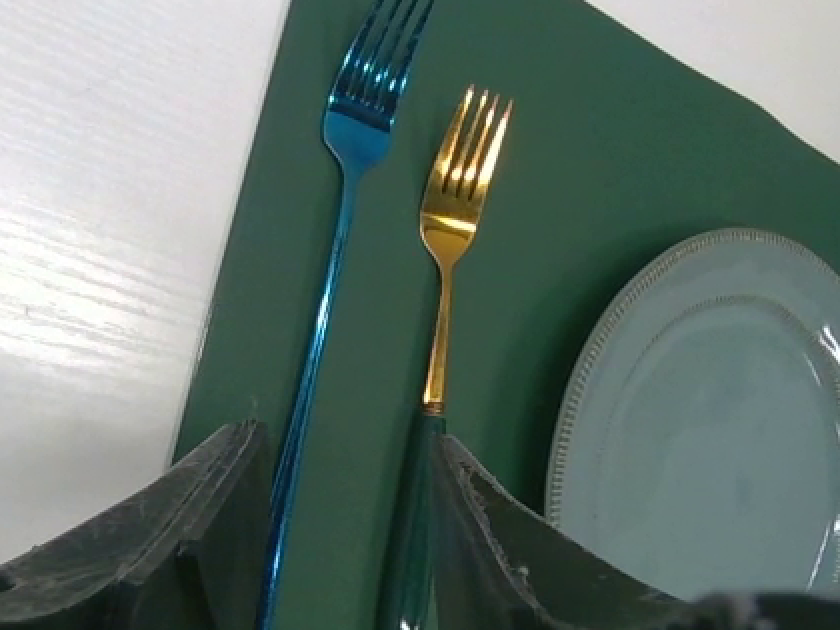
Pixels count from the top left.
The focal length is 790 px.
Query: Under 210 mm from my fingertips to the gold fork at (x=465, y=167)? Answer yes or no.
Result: Yes
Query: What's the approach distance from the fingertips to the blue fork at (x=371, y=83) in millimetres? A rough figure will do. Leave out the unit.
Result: 149
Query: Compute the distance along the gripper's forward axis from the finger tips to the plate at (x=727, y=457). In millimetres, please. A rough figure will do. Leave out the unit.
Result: 100
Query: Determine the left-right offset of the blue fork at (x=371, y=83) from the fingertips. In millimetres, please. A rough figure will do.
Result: right by 2
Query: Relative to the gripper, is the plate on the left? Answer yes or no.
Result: No
